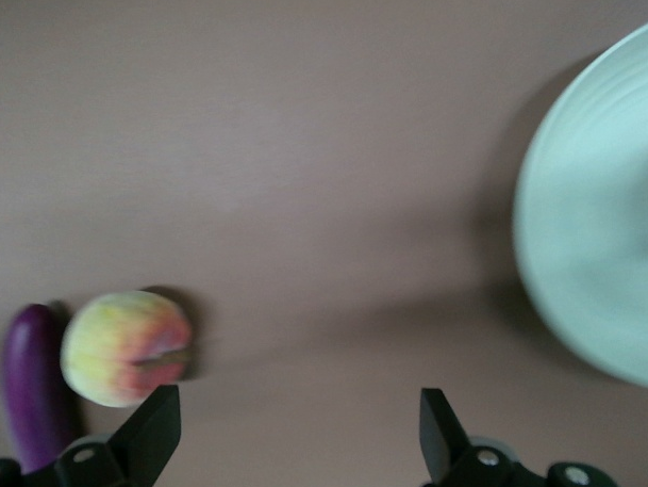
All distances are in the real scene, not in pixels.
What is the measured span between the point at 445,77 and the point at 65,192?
297mm

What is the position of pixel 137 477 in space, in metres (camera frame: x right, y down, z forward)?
(-0.053, 0.067, 0.117)

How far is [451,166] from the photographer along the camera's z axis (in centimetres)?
28.0

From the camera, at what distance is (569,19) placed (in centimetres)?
25.6

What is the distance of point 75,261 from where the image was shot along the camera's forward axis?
332 millimetres

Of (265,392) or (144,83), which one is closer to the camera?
(144,83)

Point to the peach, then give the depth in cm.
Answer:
[125, 347], 26.0 cm

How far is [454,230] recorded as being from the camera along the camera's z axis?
0.286m

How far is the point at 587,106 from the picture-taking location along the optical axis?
25.2cm

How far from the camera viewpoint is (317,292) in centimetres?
30.8

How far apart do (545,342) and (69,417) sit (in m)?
0.379

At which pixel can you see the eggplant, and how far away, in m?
(36, 391), 0.315 m

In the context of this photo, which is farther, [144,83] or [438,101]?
[144,83]

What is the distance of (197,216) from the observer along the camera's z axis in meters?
0.312

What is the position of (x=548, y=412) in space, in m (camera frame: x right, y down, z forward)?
(0.164, 0.124, 0.295)

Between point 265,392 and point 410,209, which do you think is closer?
point 410,209

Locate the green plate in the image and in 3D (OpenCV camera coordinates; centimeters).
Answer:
(605, 236), at (18.5, -0.5, 26.5)

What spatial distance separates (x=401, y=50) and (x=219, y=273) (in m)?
0.205

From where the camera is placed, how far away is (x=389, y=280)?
11.75 inches

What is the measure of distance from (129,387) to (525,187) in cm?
28.1
